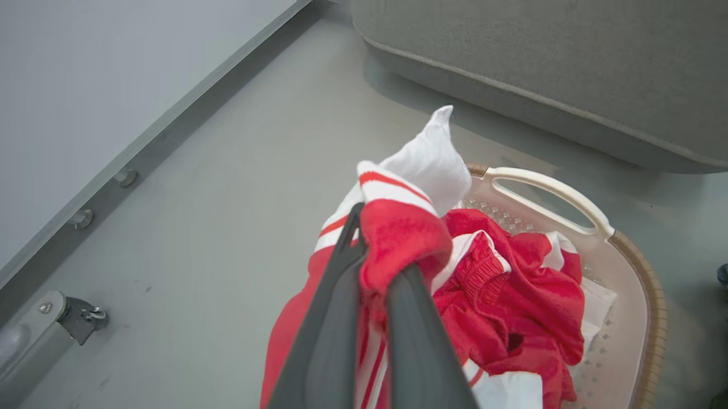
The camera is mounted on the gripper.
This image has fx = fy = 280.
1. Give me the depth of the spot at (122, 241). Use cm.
46.1 cm.
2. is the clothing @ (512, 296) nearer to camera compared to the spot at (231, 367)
Yes.
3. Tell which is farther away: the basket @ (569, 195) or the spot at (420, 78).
The spot at (420, 78).
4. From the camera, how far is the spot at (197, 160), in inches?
20.4 in.
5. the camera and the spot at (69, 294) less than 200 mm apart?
No.
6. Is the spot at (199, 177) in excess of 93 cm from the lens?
No.
